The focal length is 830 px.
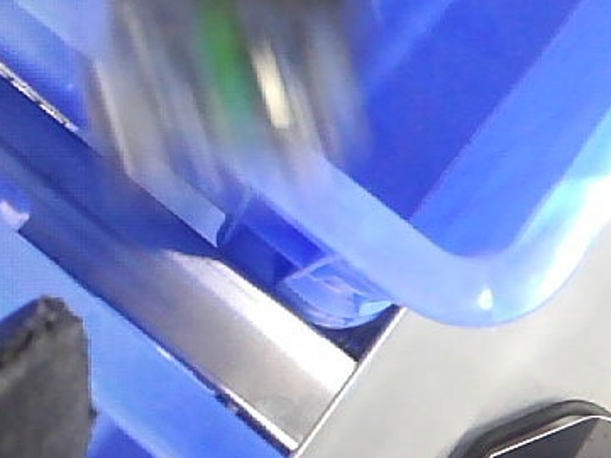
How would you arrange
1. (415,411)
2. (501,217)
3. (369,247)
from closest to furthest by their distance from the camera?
(369,247) → (501,217) → (415,411)

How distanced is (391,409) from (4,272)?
0.95 metres

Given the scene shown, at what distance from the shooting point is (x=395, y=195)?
351 mm

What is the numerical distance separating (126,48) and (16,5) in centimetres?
4.4

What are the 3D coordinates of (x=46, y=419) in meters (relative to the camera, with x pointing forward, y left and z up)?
(0.096, 0.028, -0.021)

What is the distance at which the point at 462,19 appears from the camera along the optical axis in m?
0.37

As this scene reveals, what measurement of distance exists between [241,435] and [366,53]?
0.744ft

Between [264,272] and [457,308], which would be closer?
[457,308]

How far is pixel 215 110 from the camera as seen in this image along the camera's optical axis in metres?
0.16

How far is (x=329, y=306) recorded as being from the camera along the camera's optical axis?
308mm

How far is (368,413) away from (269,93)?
95.7cm

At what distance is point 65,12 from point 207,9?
44 mm

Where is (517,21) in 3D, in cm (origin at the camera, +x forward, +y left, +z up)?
(37.0, -9.7, 9.6)

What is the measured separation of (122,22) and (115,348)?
0.209 ft

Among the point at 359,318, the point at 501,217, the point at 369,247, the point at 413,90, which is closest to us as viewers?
the point at 369,247

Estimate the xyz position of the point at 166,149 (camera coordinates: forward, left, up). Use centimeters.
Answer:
(17.0, 2.8, 1.6)

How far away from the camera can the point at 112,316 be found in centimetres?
17.1

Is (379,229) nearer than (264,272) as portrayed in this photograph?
Yes

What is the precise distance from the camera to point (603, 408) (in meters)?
1.05

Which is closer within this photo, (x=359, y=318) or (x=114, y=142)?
(x=114, y=142)

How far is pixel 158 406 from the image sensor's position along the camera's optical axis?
0.558 feet

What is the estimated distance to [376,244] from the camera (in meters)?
0.18

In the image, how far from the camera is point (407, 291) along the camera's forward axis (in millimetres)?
179
